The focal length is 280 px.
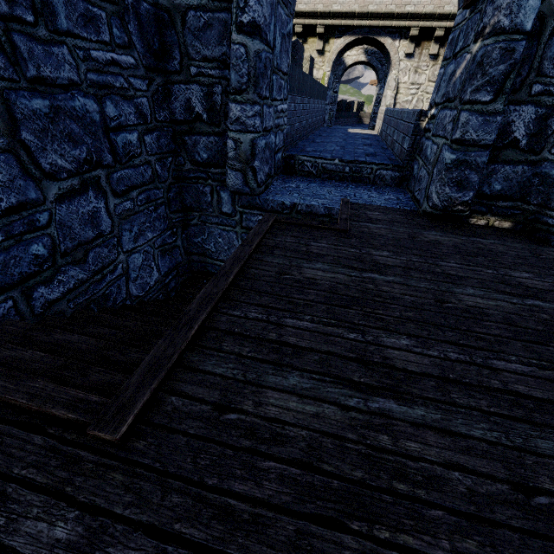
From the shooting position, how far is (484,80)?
3.37 meters

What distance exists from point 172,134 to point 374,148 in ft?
19.3

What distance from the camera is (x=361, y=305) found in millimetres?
2434

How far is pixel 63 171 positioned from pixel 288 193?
3464 mm

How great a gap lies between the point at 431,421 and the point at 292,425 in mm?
789

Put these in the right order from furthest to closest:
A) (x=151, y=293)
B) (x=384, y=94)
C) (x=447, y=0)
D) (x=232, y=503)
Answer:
(x=384, y=94), (x=447, y=0), (x=151, y=293), (x=232, y=503)

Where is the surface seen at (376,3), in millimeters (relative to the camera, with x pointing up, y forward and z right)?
(11343, 11469, 4140)

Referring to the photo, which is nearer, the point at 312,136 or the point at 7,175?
the point at 7,175

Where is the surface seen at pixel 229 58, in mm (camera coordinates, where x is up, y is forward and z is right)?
(3190, 4043, -689)

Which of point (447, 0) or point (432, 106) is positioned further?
point (447, 0)

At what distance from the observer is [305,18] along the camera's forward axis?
1233 centimetres

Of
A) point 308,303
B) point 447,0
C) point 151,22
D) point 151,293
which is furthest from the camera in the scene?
point 447,0

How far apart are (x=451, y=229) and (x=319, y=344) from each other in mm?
3337

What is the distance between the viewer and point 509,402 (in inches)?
66.7

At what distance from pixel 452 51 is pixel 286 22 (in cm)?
280

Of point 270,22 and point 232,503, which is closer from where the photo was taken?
point 232,503

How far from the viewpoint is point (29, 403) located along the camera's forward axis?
1.45m

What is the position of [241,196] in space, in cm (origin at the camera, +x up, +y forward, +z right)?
(147, 509, -66)

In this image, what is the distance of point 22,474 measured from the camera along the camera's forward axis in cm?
123

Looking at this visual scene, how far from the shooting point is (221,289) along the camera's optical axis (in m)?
2.39

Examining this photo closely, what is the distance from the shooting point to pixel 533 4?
2963mm

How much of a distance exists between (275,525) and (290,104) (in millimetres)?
7171

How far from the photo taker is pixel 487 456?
55.7 inches
